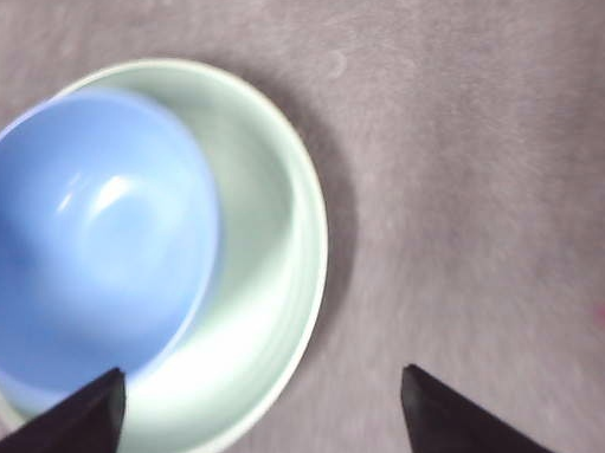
Operator: Could you check if the bowl seen at 81,240 is to the left or right of the plate seen at 271,270 in this image?
(A) right (B) left
Robot: B
Operator: Moving the gripper 100mm ahead, are its fingertips carried past the plate seen at 271,270?
(A) Yes (B) No
Robot: B
